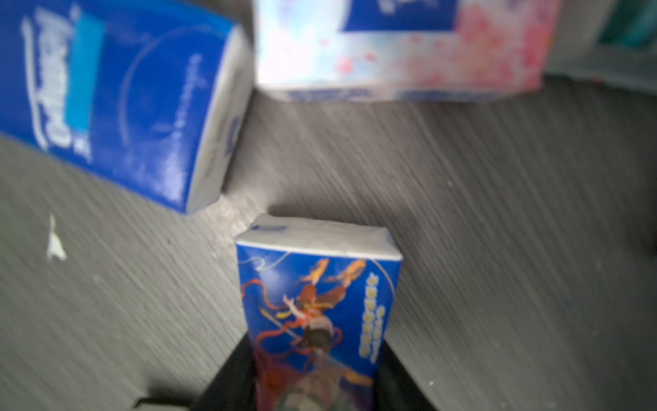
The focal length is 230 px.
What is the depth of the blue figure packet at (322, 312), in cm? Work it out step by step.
True size: about 4.0 cm
Endpoints: (245, 312), (389, 312)
Apparent size = 389 - 245 = 144 px
Distance from the camera = focal length * true size / apparent size = 230 * 4.0 / 144 = 6.4 cm
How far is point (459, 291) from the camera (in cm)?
9.7
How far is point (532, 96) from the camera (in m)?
0.08
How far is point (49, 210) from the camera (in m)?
0.10
